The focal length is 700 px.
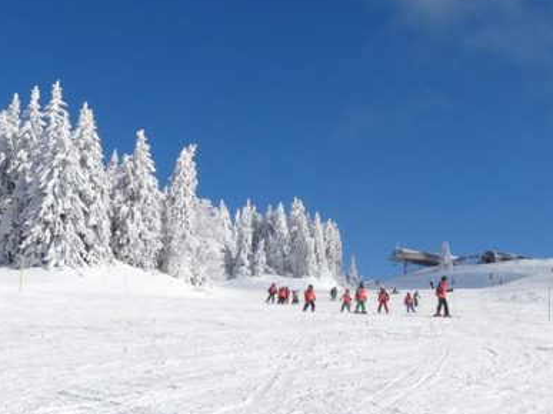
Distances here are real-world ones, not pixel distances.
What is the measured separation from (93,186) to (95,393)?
4739 cm

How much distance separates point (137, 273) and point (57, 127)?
1210 centimetres

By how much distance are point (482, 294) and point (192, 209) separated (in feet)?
97.9

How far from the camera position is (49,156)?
5417 centimetres

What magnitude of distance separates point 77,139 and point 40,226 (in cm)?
838

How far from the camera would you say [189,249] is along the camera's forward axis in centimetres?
6968

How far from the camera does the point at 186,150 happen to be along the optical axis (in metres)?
76.0

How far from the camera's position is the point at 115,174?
67966 millimetres

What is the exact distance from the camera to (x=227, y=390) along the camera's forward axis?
440 inches

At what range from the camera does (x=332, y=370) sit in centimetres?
1274

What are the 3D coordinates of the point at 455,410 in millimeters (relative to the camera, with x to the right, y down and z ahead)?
(2529, 2892, 9518)

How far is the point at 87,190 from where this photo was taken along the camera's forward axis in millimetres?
55002

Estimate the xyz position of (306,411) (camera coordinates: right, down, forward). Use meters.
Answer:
(0.43, 2.89, 9.68)

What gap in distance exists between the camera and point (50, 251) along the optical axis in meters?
51.9

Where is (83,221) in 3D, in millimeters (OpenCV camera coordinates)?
(-13694, 1316, 53822)

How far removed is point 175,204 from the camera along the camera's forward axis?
2773 inches
